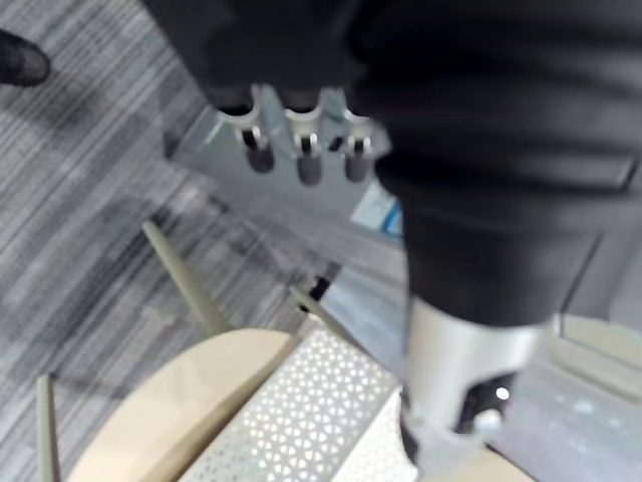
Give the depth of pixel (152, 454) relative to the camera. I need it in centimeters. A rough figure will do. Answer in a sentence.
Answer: The camera is 30 cm from pixel (152, 454).
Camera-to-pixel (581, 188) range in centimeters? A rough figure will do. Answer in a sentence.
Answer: It's about 5 cm away.
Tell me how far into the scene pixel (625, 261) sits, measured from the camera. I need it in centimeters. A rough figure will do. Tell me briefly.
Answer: Approximately 12 cm.
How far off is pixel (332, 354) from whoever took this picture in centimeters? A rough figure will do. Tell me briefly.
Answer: About 35 cm.
